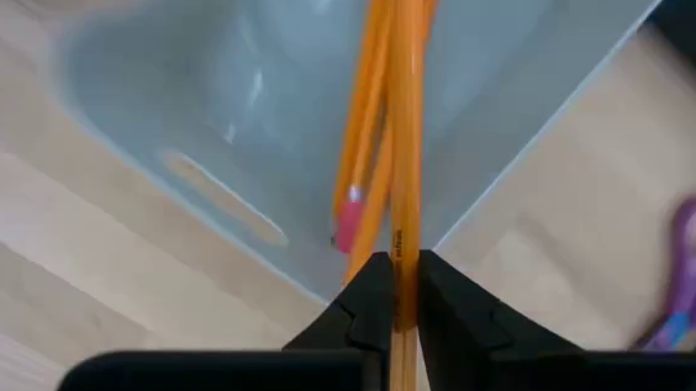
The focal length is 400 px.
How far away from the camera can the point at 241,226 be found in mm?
221

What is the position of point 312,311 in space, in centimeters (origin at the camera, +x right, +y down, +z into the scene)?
(-2.1, 6.8, 23.5)

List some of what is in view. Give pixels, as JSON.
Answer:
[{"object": "pencil", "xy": [400, 160]}]

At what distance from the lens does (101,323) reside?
23.2cm

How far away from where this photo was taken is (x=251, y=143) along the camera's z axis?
8.27 inches

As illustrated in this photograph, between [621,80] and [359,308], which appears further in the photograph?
[621,80]

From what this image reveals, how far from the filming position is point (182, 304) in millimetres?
231

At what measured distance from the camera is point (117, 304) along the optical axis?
229 millimetres

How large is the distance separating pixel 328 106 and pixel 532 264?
15.0 cm

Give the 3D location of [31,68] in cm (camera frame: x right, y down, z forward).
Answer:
(-15.4, -6.2, 19.8)

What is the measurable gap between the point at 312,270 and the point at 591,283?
0.170m

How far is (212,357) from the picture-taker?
0.114 feet

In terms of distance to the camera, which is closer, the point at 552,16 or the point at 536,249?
the point at 552,16

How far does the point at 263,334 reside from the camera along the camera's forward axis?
0.237 metres

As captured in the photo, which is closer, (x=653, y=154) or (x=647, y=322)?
(x=653, y=154)

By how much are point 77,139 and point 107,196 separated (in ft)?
0.105

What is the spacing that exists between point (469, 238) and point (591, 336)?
4.28 inches

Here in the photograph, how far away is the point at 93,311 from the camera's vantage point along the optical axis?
0.754 ft
